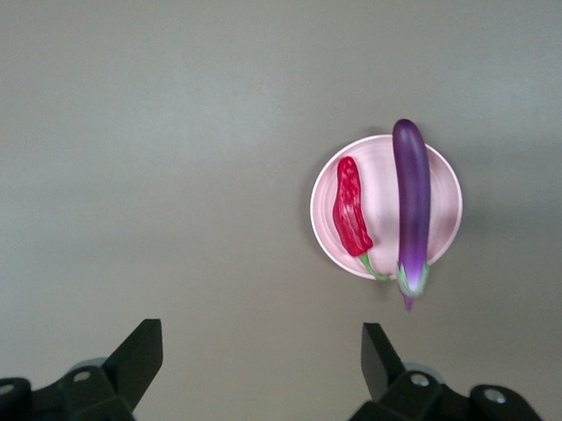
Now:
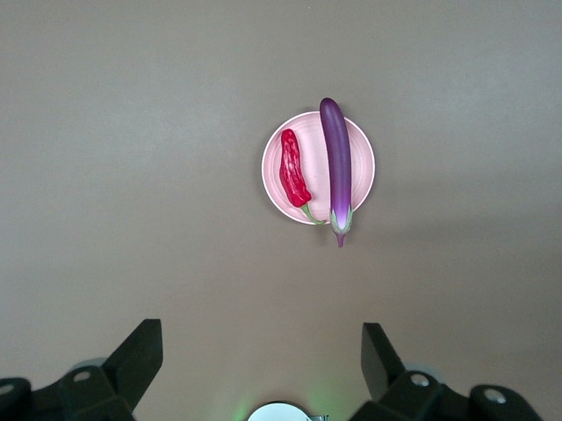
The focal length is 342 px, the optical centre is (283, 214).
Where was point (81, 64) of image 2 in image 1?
[95, 69]
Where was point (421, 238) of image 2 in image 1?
[516, 301]
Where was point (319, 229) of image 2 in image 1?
[379, 282]
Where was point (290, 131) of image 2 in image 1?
[349, 159]
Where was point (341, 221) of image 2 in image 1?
[412, 281]
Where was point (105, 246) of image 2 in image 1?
[122, 282]
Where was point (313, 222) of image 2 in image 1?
[374, 275]
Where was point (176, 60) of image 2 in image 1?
[208, 65]
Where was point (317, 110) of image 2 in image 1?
[388, 134]
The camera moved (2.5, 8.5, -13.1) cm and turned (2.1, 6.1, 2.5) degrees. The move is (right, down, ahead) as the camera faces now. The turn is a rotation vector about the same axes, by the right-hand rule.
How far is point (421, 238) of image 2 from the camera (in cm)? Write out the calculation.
In image 1: (516, 301)
Lens distortion: small
With the camera's turn undone = (516, 301) rotated by (-2.1, -6.1, -2.5) degrees = (471, 300)
Disparity in y = 300 - 238 = 62 px
Pixels from centre = 300 - 214 = 86 px
Depth = (focal length · move down - pixels from centre · move ahead) / disparity = (342 · 8.5 - 86 · (-13.1)) / 62 = (2907 - (-1126.6)) / 62 = 4033.6 / 62 = 65.1 cm
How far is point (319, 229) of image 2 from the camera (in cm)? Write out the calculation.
In image 1: (379, 282)
Lens distortion: small
With the camera's turn undone = (379, 282) rotated by (-2.1, -6.1, -2.5) degrees = (344, 290)
Disparity in y = 290 - 229 = 61 px
Pixels from centre = 290 - 214 = 76 px
Depth = (focal length · move down - pixels from centre · move ahead) / disparity = (342 · 8.5 - 76 · (-13.1)) / 61 = (2907 - (-995.6)) / 61 = 3902.6 / 61 = 64.0 cm
